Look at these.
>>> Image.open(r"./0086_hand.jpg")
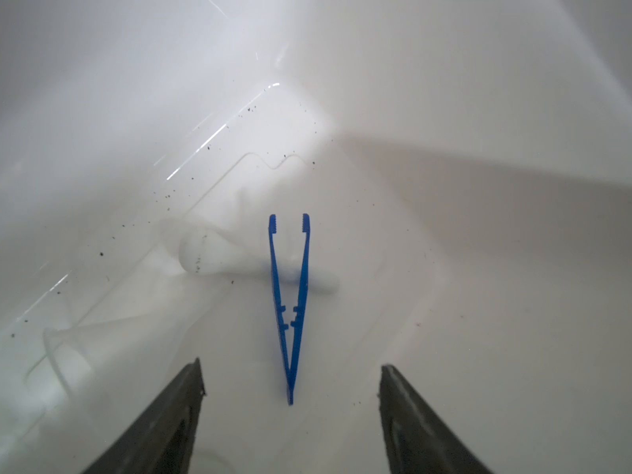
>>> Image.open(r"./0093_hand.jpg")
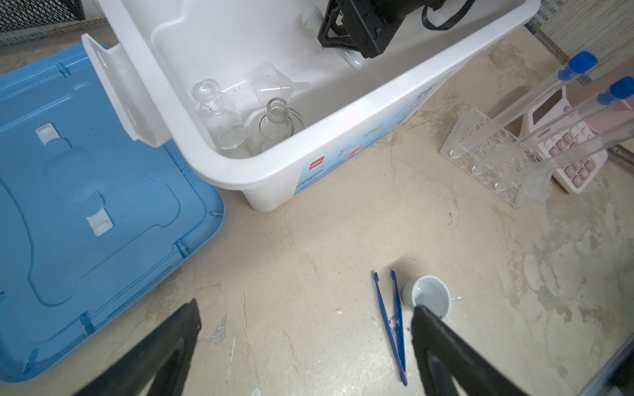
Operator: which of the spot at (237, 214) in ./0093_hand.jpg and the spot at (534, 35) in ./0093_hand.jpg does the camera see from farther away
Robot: The spot at (534, 35) in ./0093_hand.jpg.
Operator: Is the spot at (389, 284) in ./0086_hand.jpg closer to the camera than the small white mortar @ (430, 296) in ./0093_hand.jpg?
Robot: Yes.
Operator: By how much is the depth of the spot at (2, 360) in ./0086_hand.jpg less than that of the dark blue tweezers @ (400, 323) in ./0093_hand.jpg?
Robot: 5.2 in.
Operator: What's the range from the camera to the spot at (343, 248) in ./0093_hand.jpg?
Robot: 11.0 in.
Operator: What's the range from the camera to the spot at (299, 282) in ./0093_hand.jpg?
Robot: 10.3 in.
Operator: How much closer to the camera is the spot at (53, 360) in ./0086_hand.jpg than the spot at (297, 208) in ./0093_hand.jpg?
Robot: 6.3 in.
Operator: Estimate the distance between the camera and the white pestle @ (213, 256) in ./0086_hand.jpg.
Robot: 6.3 in.
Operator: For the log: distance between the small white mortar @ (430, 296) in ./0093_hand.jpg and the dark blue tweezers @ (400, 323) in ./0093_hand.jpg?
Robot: 1.8 in.
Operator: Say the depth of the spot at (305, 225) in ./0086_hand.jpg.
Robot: 7.0 in.
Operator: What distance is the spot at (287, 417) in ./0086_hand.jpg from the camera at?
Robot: 6.7 in.
